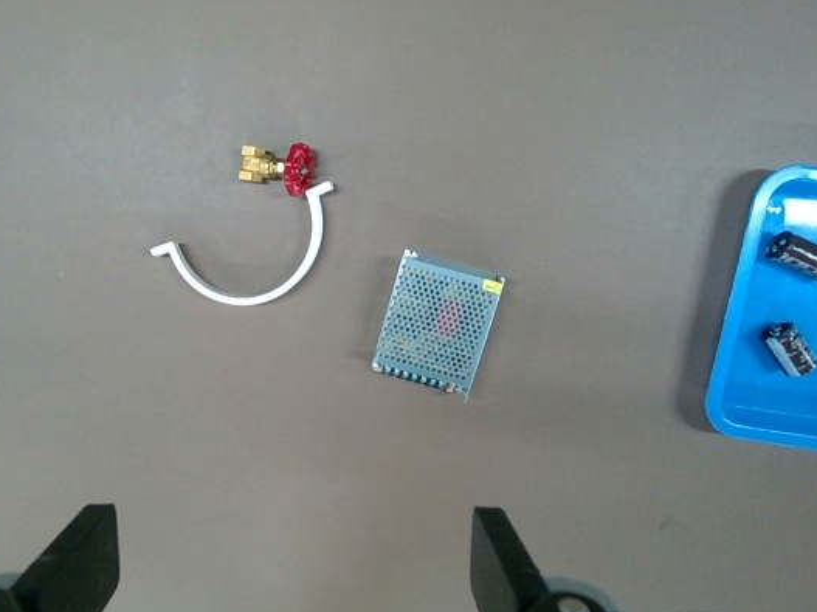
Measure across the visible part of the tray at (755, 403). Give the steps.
Actual size ≈ 25.0 cm
Opposite edges: (764, 182), (764, 440)
Apparent size = 440 - 182 = 258 px
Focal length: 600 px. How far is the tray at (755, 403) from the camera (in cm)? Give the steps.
Depth = focal length · actual size / apparent size = 600 · 25.0 / 258 = 58.1 cm
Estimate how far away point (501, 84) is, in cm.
58.3
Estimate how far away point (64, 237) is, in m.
0.648
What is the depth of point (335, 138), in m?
0.606
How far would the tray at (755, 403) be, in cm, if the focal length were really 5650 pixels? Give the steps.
Depth = focal length · actual size / apparent size = 5650 · 25.0 / 258 = 547.5 cm
